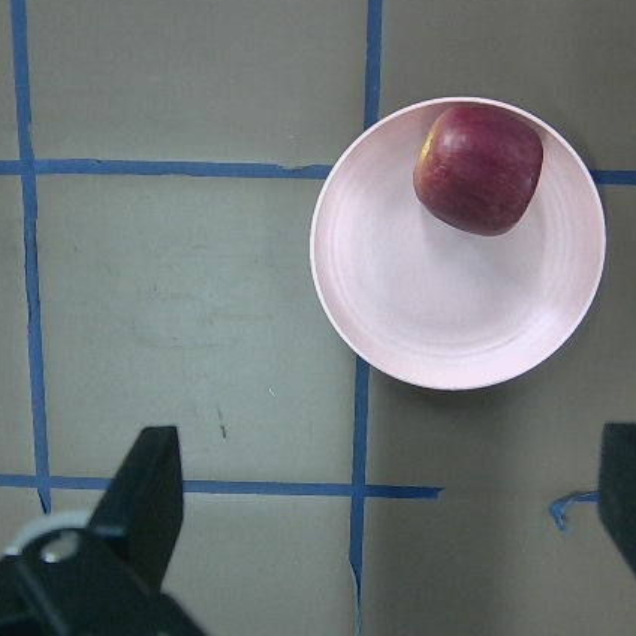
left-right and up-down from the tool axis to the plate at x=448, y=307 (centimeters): right 5.9 and down 5.4
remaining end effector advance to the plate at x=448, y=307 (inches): 13.2
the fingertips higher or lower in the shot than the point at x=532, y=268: lower
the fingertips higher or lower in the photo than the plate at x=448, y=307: lower
